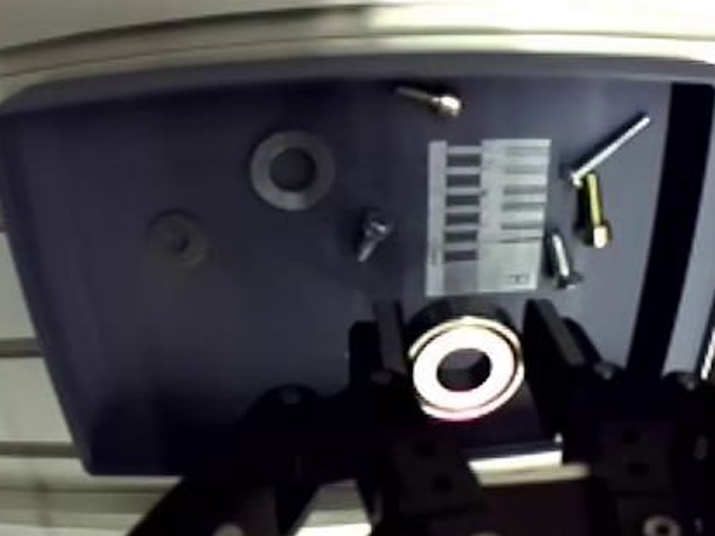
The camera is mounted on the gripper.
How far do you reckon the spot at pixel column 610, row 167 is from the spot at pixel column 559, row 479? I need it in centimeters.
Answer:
11.2 centimeters
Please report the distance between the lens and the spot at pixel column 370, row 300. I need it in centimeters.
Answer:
20.4 centimeters
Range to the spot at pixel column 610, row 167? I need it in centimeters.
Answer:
18.8 centimeters
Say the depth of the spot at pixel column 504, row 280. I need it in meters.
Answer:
0.204 meters
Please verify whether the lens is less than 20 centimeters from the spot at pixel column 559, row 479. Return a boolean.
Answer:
true
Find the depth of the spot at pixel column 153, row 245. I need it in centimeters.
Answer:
19.1 centimeters
